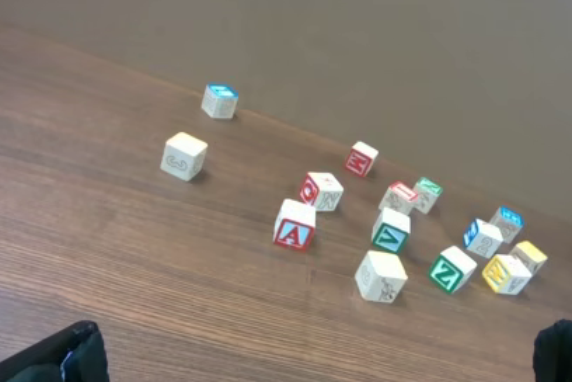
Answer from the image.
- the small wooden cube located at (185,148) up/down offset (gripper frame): down: 0.079 meters
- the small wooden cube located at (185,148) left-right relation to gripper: left
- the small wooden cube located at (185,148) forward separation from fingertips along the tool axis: 0.310 meters
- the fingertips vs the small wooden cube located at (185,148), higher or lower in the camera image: lower
